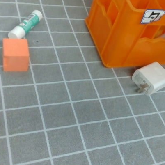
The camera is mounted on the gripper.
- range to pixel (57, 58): 42cm
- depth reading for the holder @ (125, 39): 38cm
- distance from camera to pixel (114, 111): 38cm
